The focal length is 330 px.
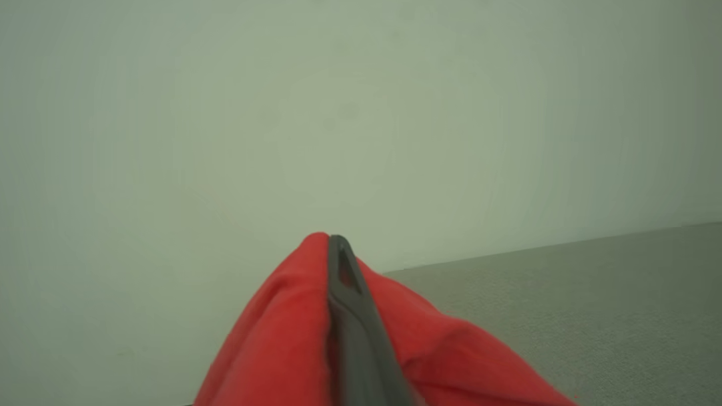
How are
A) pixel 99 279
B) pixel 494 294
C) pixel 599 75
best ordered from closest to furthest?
pixel 494 294 → pixel 99 279 → pixel 599 75

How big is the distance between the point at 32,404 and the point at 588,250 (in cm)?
115.0

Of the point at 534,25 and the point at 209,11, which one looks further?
the point at 534,25

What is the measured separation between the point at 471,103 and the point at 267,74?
36.8 cm

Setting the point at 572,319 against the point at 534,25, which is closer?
the point at 572,319

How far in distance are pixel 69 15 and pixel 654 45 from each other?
3.414 ft

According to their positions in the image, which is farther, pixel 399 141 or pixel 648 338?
pixel 399 141

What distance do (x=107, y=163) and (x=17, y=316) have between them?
1.160 ft

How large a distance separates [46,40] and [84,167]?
193mm

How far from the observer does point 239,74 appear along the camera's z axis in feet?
1.777

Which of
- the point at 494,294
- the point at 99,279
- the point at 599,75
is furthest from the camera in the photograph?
the point at 599,75

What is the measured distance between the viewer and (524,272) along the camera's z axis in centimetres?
54.5

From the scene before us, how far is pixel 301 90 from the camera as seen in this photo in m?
0.568

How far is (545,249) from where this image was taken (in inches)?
25.11

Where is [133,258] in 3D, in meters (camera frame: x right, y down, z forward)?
(-0.419, 0.099, 0.563)

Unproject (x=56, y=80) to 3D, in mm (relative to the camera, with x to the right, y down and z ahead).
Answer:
(-472, -193, 480)

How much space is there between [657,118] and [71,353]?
1.310 m

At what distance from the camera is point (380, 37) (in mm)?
576

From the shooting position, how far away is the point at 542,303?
446 mm

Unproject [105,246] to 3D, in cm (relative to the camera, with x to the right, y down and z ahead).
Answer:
(-46.1, 7.7, 54.7)

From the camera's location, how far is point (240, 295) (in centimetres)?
62.5

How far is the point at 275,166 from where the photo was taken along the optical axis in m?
0.586

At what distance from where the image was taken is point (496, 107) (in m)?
0.645
